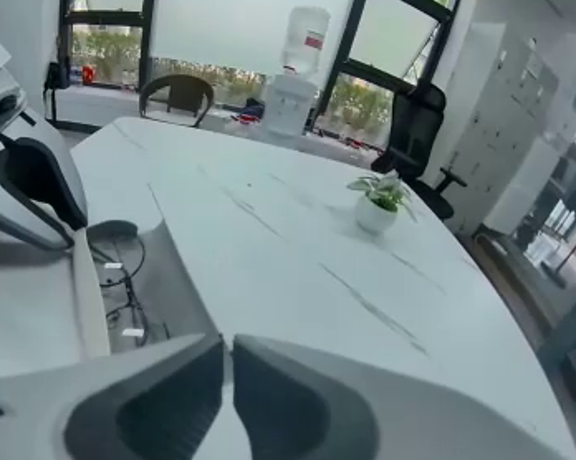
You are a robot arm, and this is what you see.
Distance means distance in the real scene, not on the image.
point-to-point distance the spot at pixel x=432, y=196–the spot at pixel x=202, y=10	2.35 m
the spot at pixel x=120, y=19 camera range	1.45 m
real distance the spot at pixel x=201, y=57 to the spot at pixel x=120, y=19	0.86 m
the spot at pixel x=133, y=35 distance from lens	1.58 m
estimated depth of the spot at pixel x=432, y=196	1.73 m
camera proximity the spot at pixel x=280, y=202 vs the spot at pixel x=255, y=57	the spot at pixel x=280, y=202
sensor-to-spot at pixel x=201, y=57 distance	1.84 m
